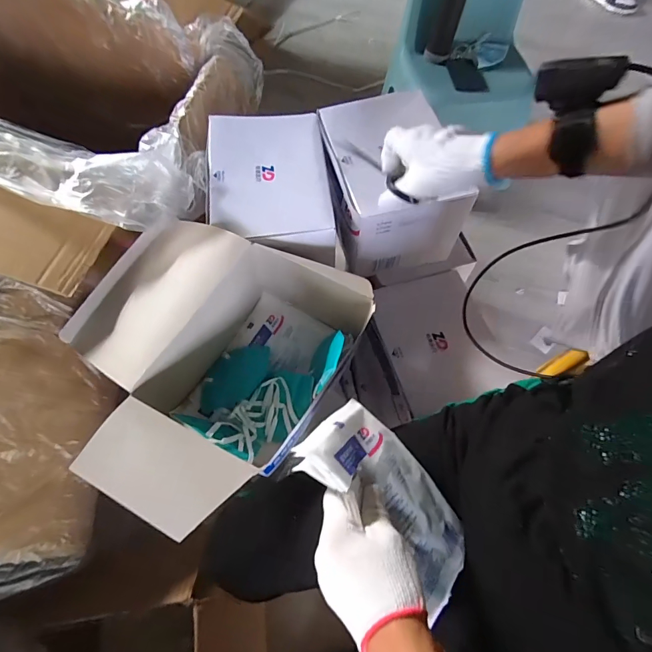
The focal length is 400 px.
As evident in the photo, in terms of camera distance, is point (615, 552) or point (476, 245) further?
point (476, 245)

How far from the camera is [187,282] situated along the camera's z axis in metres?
0.551

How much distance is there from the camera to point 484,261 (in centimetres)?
131.8

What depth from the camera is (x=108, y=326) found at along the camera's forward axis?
0.616 m

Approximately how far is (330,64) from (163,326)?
168.7 cm

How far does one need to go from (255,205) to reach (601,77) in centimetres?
43.9

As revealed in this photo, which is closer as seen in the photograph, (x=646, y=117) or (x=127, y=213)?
(x=646, y=117)

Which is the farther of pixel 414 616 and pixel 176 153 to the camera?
pixel 176 153

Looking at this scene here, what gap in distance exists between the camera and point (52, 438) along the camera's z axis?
52.7 centimetres

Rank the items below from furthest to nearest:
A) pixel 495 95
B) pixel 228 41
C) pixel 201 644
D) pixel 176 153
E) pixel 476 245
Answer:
pixel 476 245 → pixel 495 95 → pixel 228 41 → pixel 176 153 → pixel 201 644

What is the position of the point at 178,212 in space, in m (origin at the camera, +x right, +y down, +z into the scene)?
(-0.244, -0.188, 0.642)

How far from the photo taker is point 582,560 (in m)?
0.299

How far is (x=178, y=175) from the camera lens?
0.584 metres

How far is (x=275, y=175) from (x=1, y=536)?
0.621 meters

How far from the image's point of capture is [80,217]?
1.853 feet

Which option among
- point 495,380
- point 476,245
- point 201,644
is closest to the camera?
point 201,644

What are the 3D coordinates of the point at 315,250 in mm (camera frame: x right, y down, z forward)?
(-18, -118, 621)

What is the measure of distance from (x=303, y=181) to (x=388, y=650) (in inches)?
23.96

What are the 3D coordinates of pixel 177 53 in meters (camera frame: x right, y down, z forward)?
(-0.313, -0.572, 0.814)

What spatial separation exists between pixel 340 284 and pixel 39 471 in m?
0.476

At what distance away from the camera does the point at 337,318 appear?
64.2 centimetres

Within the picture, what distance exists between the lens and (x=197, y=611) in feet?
1.730

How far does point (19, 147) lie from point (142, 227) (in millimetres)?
212
